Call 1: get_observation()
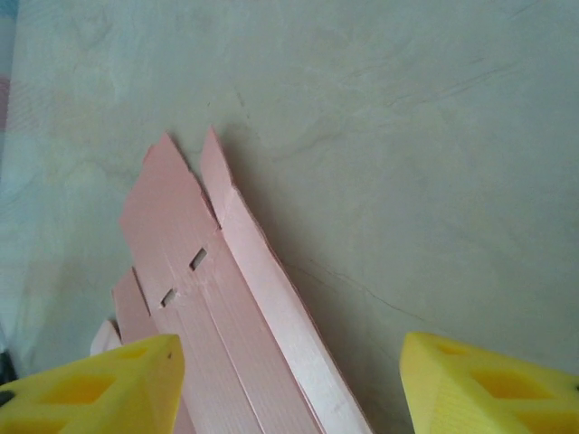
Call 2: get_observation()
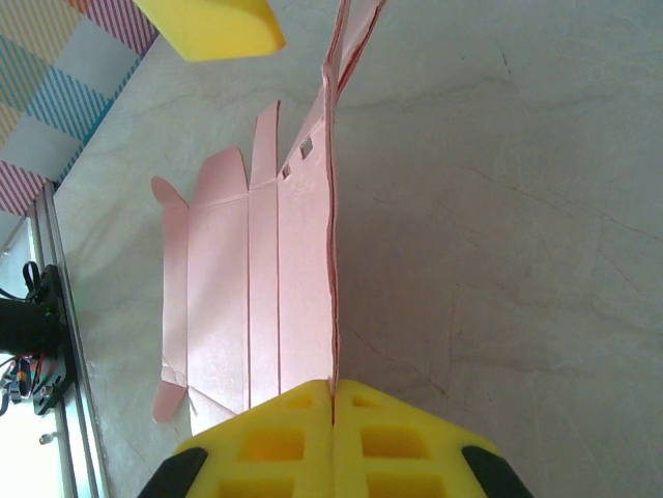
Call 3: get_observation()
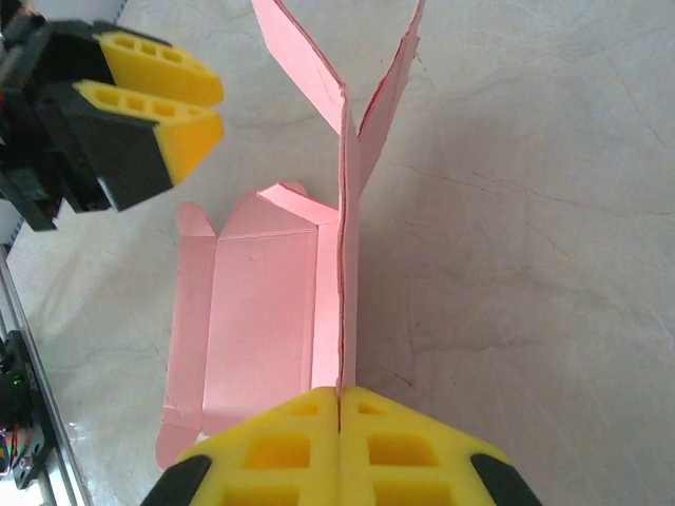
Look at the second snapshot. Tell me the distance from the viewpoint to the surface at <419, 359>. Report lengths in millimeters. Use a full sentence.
The estimated depth of the surface at <419, 359> from the camera is 225 millimeters.
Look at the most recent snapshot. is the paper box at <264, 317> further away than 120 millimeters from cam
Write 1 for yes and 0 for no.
1
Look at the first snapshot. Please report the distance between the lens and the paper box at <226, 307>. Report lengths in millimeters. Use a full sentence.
The paper box at <226, 307> lies at roughly 197 millimeters from the camera.
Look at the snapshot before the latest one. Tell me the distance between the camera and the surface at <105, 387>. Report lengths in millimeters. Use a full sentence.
The scene depth at the surface at <105, 387> is 398 millimeters.
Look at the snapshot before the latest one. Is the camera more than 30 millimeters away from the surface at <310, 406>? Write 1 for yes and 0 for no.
1
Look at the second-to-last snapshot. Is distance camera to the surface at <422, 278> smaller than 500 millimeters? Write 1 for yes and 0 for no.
1
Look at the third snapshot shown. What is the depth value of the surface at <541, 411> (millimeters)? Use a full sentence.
The surface at <541, 411> has a depth from the camera of 184 millimeters.
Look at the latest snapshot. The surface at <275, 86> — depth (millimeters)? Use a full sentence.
As far as I can tell, the surface at <275, 86> is 343 millimeters from the camera.
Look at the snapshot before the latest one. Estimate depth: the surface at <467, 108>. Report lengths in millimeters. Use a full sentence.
Measured from the camera, the surface at <467, 108> is 255 millimeters away.
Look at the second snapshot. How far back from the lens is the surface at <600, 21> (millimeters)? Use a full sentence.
The scene depth at the surface at <600, 21> is 223 millimeters.
